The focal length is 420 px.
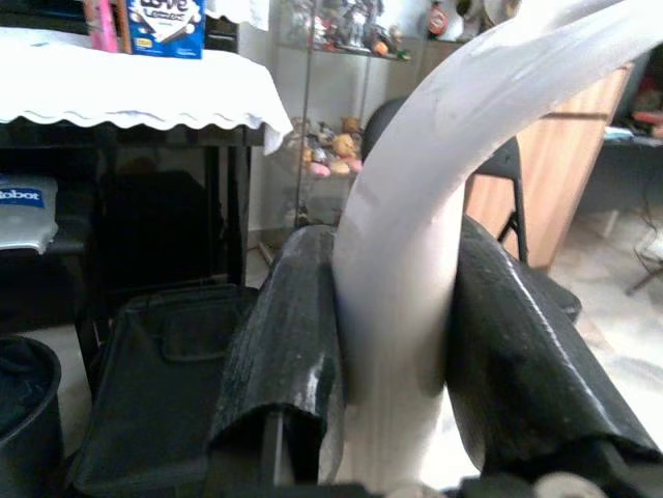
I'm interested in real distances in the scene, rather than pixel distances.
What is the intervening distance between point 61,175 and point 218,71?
41.5 centimetres

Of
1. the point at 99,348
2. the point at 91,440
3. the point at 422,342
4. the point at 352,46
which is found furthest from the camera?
the point at 352,46

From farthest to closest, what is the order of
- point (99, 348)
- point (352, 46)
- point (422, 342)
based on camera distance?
point (352, 46) > point (99, 348) > point (422, 342)

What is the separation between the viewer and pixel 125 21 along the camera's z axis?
724 mm

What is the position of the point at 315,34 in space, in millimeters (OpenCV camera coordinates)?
(-48, -593, 1174)

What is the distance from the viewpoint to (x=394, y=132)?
62mm

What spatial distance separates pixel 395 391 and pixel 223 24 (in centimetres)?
105.3

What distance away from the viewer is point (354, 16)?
121.2 centimetres

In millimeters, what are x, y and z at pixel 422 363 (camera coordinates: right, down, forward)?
(15, 21, 69)

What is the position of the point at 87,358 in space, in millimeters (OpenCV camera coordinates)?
(-502, 240, 835)

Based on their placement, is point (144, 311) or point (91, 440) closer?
point (91, 440)

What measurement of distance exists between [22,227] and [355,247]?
804 millimetres

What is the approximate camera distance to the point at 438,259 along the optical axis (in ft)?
0.20

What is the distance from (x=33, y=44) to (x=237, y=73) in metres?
0.34

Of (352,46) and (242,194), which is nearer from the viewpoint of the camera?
(242,194)

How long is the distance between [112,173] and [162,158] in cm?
11.8

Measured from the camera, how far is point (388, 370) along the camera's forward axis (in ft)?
0.23

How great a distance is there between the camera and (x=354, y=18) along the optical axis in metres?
1.21

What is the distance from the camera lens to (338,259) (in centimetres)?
6.8

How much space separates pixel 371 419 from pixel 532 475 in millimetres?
27

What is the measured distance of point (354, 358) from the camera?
0.07 metres

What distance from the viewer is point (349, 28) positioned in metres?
1.22

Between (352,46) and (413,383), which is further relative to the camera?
(352,46)
